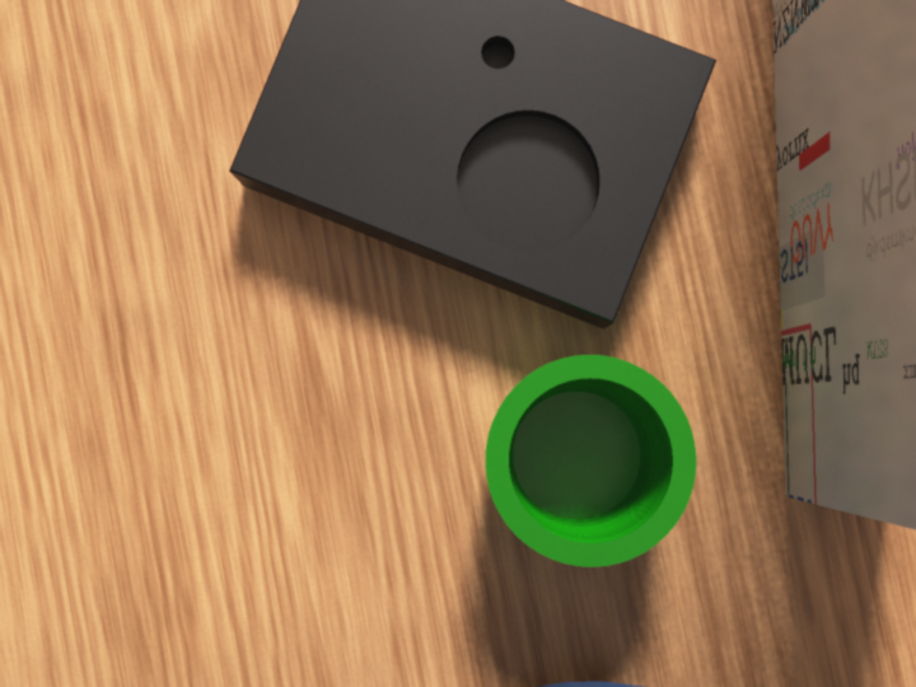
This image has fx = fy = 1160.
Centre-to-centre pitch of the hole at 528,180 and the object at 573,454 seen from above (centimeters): 6.2
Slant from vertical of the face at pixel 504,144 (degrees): 90
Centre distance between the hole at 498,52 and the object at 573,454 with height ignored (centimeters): 9.2
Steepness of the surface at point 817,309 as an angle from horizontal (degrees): 90
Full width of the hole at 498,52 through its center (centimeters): 0.8
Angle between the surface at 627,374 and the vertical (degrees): 90
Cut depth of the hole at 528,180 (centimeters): 0.5
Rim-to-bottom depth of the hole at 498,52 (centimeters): 0.7
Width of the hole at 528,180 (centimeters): 3.2
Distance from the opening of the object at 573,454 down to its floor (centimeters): 2.9
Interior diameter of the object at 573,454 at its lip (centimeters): 3.4
